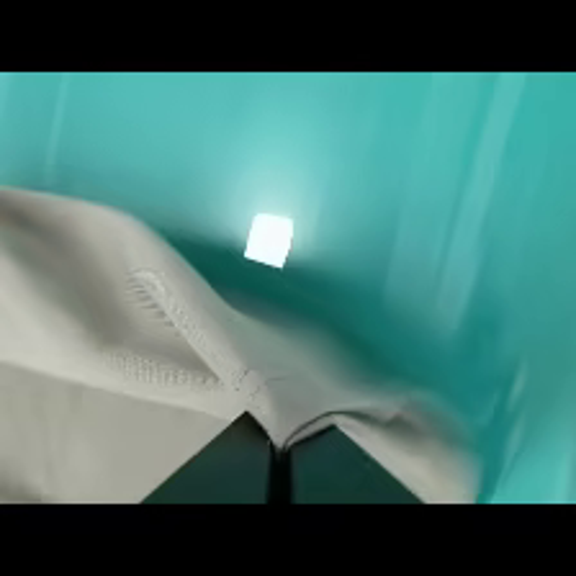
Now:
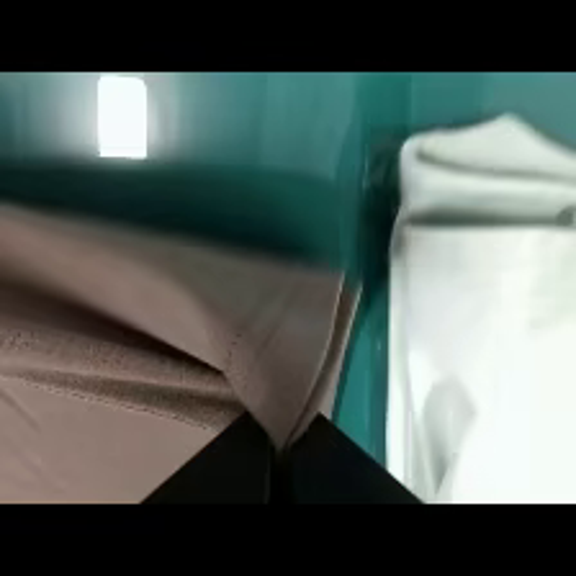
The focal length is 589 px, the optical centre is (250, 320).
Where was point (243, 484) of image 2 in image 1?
on the gripper
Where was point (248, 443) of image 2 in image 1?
on the gripper
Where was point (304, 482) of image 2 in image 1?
on the gripper
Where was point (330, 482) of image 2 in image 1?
on the gripper
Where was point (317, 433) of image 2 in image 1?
on the gripper
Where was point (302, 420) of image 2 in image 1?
on the gripper
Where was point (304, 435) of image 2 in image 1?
on the gripper
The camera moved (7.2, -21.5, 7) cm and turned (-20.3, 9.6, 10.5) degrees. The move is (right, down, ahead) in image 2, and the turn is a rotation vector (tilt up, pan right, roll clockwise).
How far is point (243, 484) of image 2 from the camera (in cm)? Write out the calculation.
Match in image 1: it moves with the camera, so can't triangulate
Depth by eye ≈ 11.1 cm
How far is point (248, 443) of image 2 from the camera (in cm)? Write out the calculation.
Match in image 1: it moves with the camera, so can't triangulate
Depth by eye ≈ 12.9 cm
